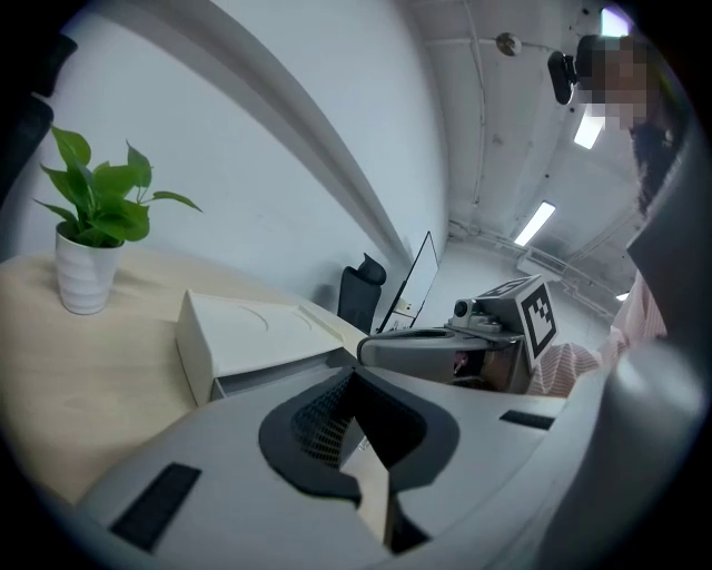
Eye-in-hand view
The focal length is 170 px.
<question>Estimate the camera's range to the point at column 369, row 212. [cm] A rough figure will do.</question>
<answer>~124 centimetres</answer>
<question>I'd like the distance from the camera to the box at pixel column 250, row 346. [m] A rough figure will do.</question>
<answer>~0.17 metres</answer>
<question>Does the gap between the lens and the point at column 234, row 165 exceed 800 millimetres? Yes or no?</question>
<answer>No</answer>
